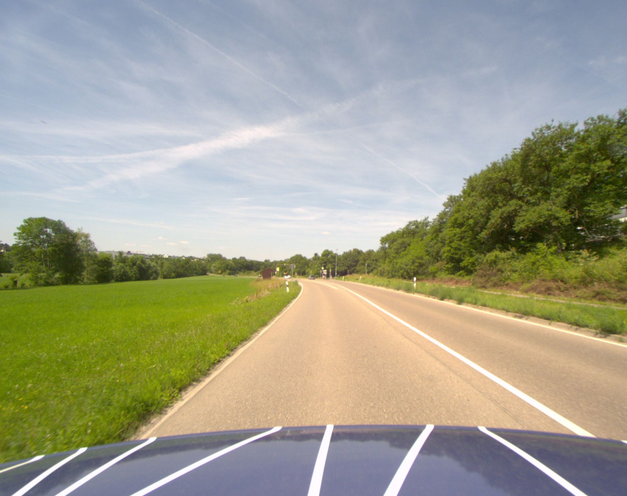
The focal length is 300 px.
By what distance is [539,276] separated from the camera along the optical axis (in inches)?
619

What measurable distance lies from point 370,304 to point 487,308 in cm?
578

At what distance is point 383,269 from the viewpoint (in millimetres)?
66130

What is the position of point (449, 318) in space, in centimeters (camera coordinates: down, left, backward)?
(251, -489, -1005)

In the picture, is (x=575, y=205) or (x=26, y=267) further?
(x=26, y=267)

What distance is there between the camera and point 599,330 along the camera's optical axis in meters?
6.24

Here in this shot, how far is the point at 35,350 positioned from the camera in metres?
7.65

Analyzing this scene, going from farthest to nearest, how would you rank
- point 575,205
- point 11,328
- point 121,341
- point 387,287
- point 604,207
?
point 387,287 → point 575,205 → point 604,207 → point 11,328 → point 121,341

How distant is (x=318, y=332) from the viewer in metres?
8.47

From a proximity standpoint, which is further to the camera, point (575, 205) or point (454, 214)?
point (454, 214)

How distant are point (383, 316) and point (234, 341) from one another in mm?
6263

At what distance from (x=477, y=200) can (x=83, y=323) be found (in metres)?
25.7

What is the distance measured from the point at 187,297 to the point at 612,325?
2805cm

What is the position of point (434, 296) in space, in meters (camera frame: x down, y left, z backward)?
(2.90, -7.26, -16.98)

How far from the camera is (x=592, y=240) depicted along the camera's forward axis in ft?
67.2

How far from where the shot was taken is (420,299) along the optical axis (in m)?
17.6

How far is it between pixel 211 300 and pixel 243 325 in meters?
16.0

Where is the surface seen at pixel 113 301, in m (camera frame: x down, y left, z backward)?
(4.37, 15.87, -24.39)

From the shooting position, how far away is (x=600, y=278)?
12.1 m

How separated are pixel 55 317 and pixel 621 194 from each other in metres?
39.9

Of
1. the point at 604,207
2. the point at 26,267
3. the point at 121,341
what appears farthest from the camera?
the point at 26,267

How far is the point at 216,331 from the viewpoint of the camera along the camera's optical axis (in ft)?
28.1
